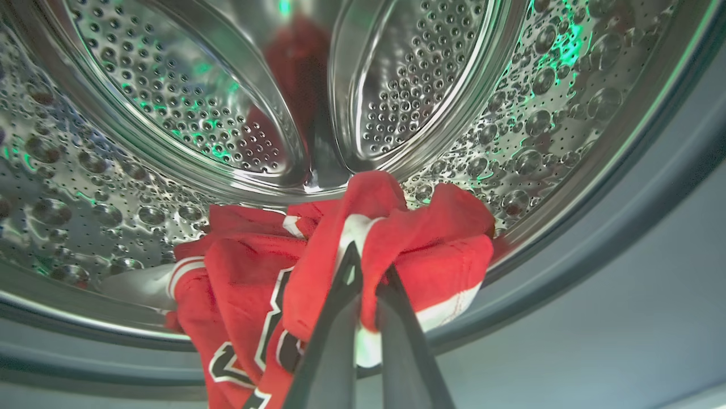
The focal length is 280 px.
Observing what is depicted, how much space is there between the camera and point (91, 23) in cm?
24.1

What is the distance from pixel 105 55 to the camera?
0.257 metres

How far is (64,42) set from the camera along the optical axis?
235mm

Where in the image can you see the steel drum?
(170, 113)

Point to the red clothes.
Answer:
[317,267]
